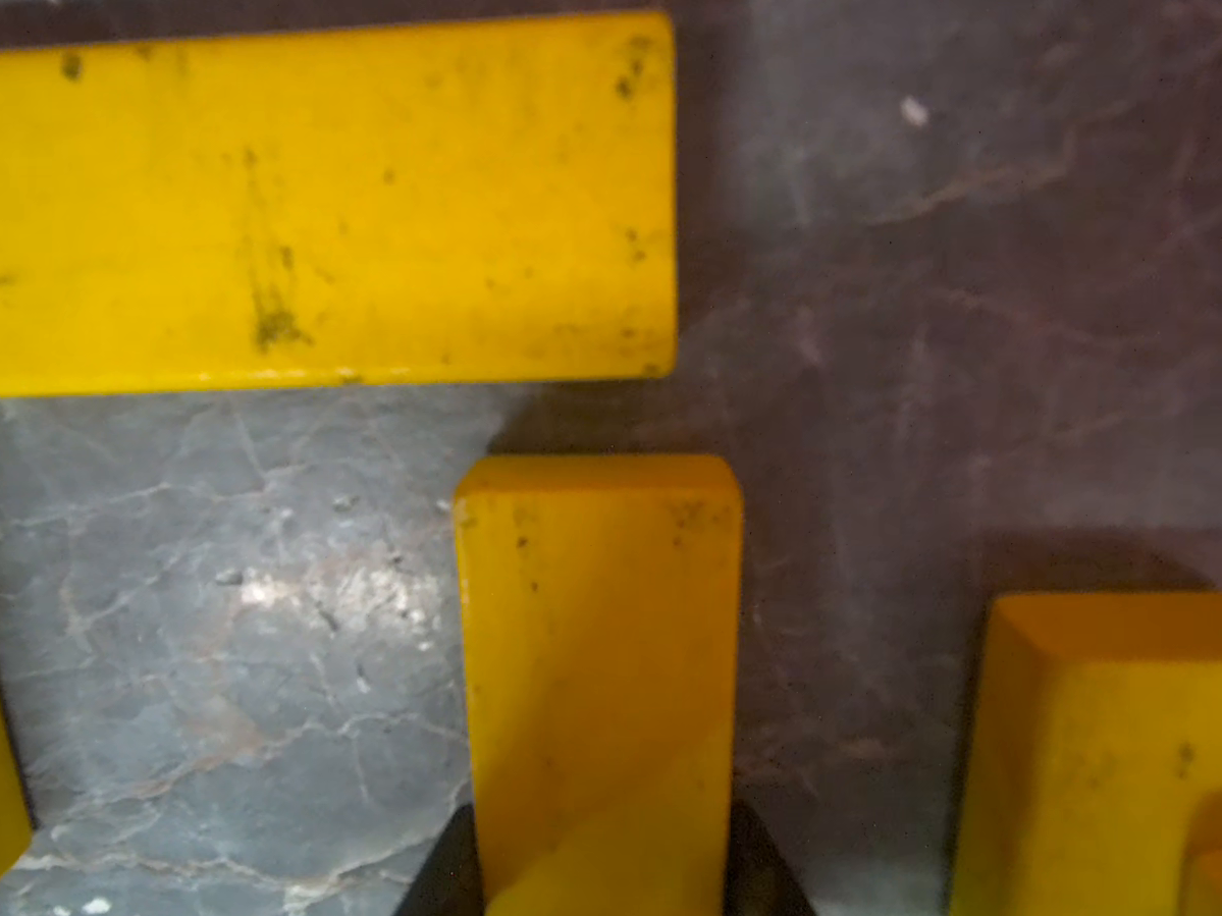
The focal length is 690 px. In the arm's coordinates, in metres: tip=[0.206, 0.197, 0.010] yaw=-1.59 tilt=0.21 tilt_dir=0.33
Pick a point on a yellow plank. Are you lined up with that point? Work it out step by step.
Yellow plank: at (596, 624)
Going straight down, the gripper lands at: (600, 851)
Offset right in the picture ≈ 0.000 m
Offset up in the picture ≈ 0.038 m
Picture right, in the arm's axes = (cos(yaw), sin(yaw)) = (cos(-1.59), sin(-1.59)) = (-0.019, -1.000)
Picture up, in the arm's axes = (-sin(yaw), cos(yaw)) = (1.000, -0.019)
Move = offset right × picture right + offset up × picture up = 0.000 × (-0.019, -1.000) + 0.038 × (1.000, -0.019) = (0.038, -0.001) m
New position = tip + move = (0.206, 0.197) + (0.038, -0.001) = (0.244, 0.196) m
Length of the move = √(0.038² + (-0.001)²) = 0.038 m
Lined up (within 0.02 m)? 0.038 ≥ 0.02, so no
